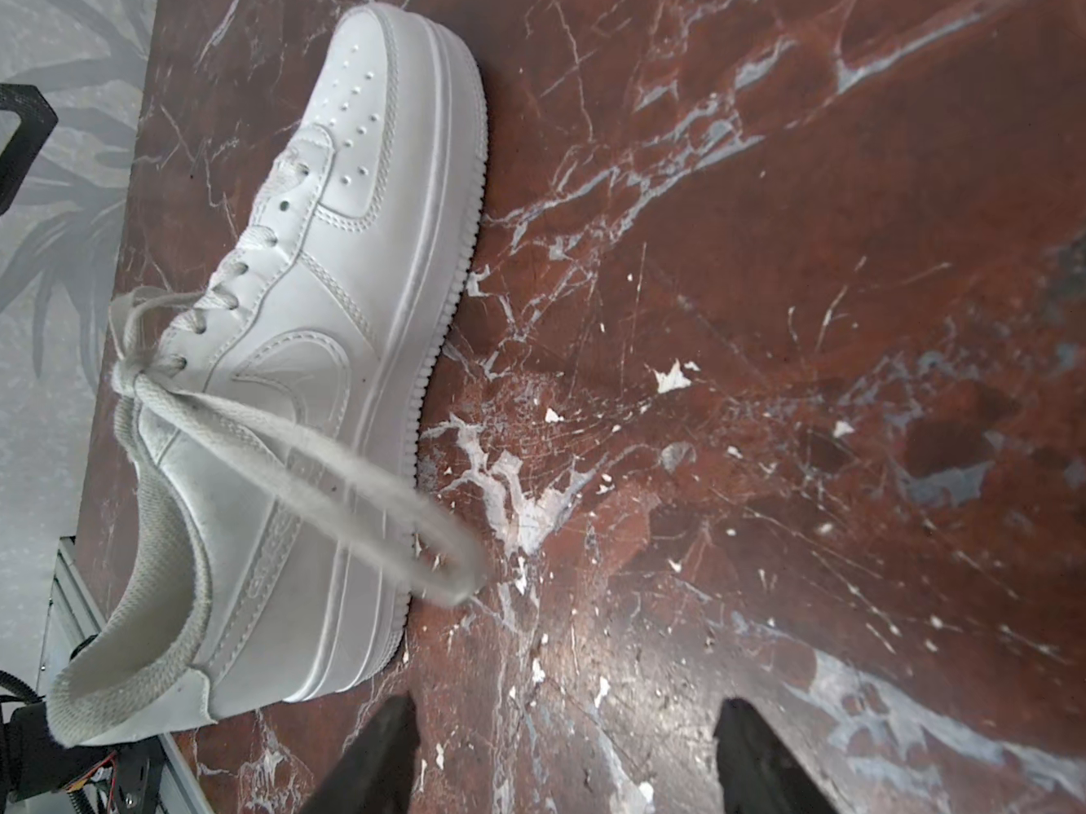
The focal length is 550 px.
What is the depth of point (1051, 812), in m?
0.12
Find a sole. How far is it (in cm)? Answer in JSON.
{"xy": [368, 635], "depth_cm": 23.5}
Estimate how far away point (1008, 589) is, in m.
0.12
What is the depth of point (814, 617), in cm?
14.6
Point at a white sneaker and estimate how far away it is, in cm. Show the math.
Location: (271, 401)
Endpoints: (254, 707), (370, 5)
Apparent size = sqrt((370 - 254)**2 + (707 - 5)**2) = 712 px
Physical size ~ 26.0 cm
Distance from the camera = focal length * physical size / apparent size = 550 * 26.0 / 712 = 20.1 cm
